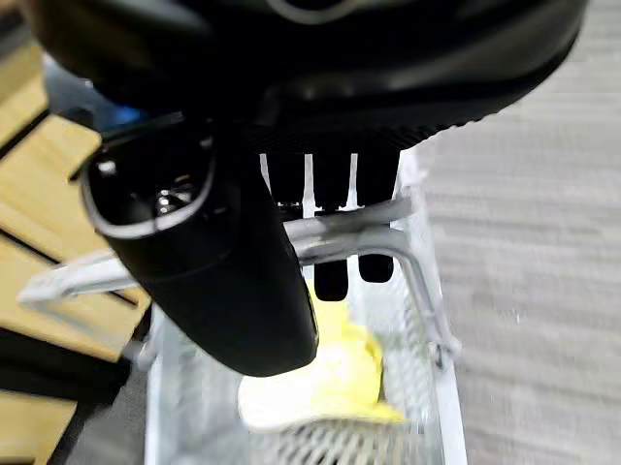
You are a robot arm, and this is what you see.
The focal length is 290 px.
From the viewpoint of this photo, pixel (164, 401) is 26.2cm away.
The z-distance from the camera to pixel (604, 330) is 50.6cm.
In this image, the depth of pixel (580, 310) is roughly 53.3cm.
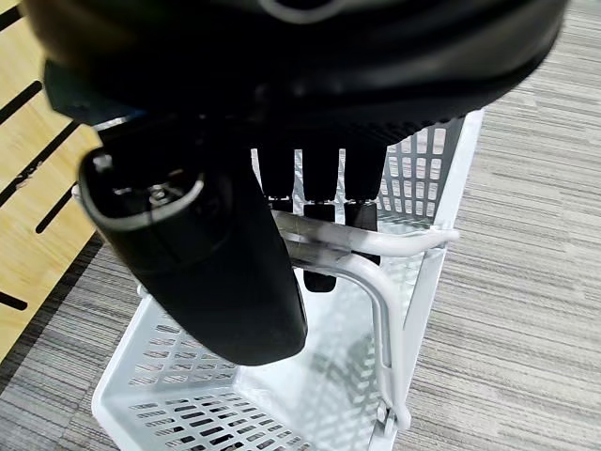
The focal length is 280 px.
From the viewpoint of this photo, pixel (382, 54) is 4.6cm away.
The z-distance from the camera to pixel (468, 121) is 28.7cm.
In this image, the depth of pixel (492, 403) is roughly 51.5cm.
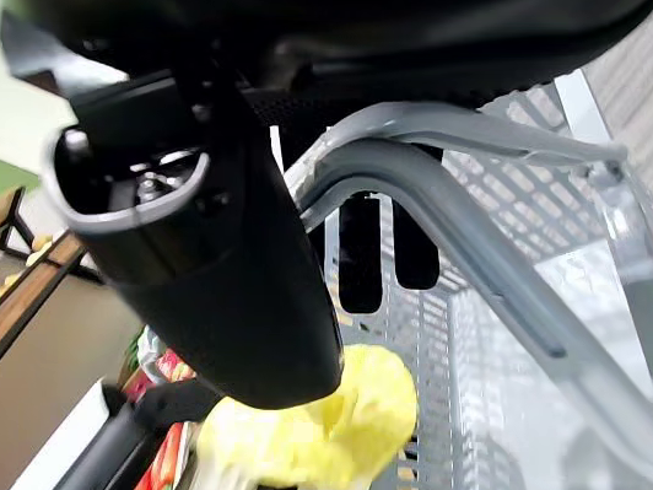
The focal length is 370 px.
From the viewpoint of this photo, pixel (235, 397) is 8.3cm away.
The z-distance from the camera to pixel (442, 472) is 36.2cm.
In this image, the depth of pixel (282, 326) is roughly 6.9cm.
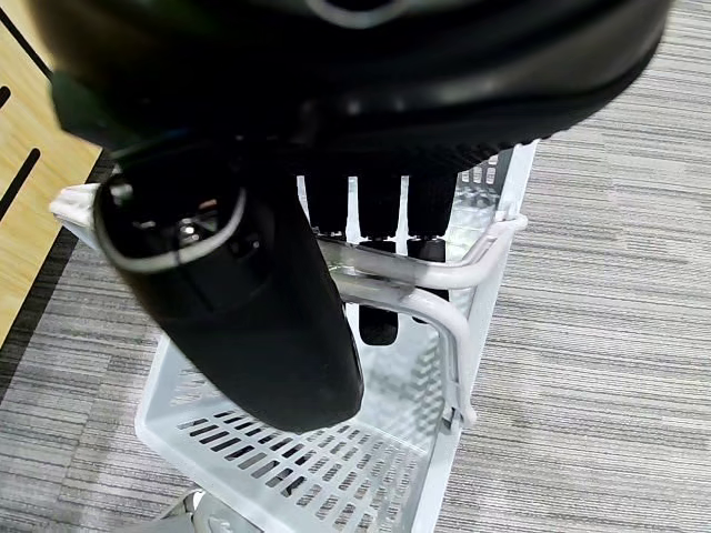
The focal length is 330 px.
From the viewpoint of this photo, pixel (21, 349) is 62.3cm away.
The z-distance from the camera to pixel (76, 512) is 51.3cm.
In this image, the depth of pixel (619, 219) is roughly 71.0cm.
